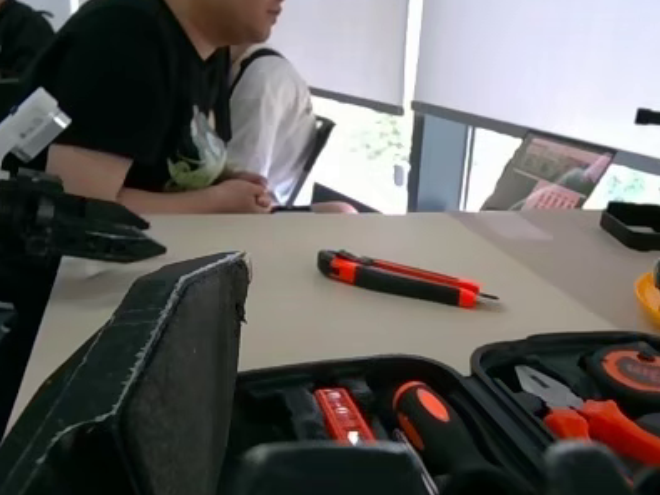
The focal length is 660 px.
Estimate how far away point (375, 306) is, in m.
0.496
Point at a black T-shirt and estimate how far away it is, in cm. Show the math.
Position in the image: (157, 96)
Endpoints: (61, 28), (223, 168)
Size in pixels = sqrt((223 - 61)^2 + (168 - 28)^2) = 214 px
Real size ≈ 29.0 cm
Distance = focal length * real size / size in pixels = 660 * 29.0 / 214 = 89.4 cm
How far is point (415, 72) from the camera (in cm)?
176.5
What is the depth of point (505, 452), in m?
0.290
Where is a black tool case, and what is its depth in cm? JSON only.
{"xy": [157, 472], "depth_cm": 6.3}
